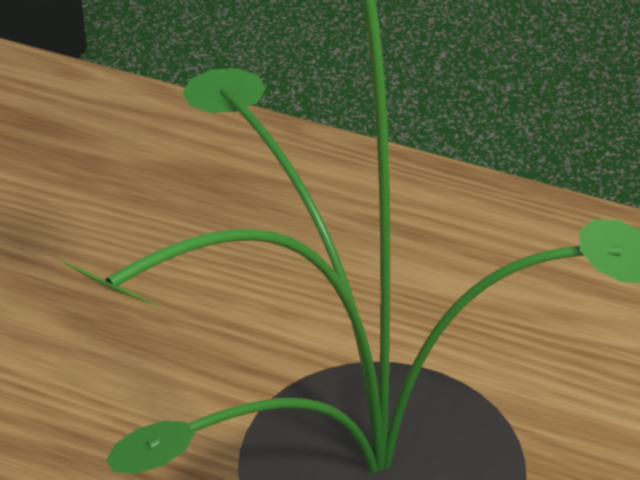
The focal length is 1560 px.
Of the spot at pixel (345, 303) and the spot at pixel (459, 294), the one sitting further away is the spot at pixel (459, 294).
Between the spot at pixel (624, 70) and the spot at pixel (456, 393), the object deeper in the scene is the spot at pixel (624, 70).
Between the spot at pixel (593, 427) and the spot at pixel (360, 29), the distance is 56.3 inches.
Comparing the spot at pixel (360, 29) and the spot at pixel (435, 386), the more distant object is the spot at pixel (360, 29).
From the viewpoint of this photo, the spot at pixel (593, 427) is 33.0 inches away.
